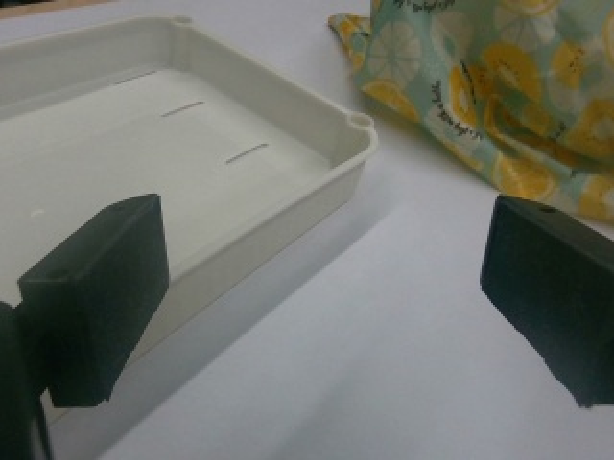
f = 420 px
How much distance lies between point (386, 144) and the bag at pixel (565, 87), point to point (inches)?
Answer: 4.6 in
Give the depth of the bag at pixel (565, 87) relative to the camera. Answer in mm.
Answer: 266 mm
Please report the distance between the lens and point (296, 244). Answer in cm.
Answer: 22.0 cm
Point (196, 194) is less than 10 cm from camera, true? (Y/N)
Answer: N
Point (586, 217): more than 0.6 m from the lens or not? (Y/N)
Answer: N
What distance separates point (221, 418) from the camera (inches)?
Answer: 6.1 in
